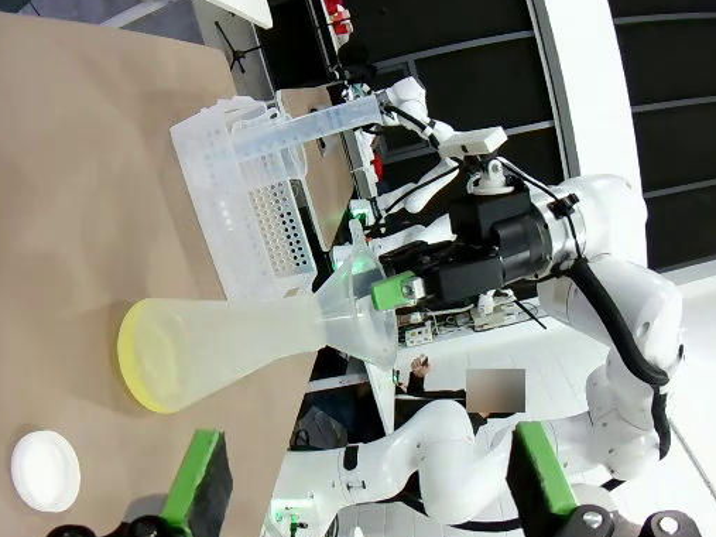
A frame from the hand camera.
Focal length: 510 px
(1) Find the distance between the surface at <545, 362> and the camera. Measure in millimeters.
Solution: around 4249 mm
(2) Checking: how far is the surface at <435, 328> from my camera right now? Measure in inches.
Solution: around 203.1 in
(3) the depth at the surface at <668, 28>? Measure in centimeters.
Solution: around 359.6 cm
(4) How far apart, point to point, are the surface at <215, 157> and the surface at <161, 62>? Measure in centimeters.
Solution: around 15.5 cm
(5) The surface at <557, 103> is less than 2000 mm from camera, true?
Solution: no
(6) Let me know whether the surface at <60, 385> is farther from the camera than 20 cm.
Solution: yes
